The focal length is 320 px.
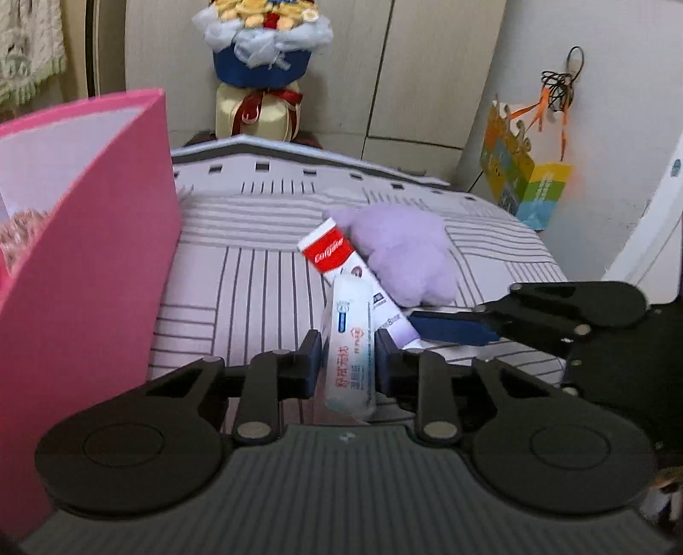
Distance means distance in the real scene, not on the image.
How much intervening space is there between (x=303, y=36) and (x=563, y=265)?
68.9 centimetres

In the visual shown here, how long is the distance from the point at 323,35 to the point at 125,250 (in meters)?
0.55

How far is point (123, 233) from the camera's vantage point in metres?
0.12

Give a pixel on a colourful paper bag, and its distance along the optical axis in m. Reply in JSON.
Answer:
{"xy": [525, 179], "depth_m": 0.538}

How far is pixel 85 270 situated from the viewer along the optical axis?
86 millimetres

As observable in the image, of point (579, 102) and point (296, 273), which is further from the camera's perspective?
point (579, 102)

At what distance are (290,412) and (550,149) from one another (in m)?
0.66

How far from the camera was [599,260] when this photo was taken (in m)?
0.47

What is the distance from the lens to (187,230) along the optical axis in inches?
9.17

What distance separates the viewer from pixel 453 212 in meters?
0.34

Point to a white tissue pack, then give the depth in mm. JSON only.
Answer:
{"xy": [350, 350], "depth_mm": 136}

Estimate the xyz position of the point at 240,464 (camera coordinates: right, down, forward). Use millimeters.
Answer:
(-19, 37, 48)

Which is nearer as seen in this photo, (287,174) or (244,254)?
(244,254)

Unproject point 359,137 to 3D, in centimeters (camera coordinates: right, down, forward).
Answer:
(4.4, -36.9, 88.3)

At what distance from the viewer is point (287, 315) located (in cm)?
19.6

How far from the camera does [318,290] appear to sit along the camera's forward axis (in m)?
0.21

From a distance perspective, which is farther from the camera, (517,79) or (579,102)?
(517,79)

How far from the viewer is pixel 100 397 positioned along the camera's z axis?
0.282 feet

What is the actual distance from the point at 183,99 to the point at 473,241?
797 millimetres
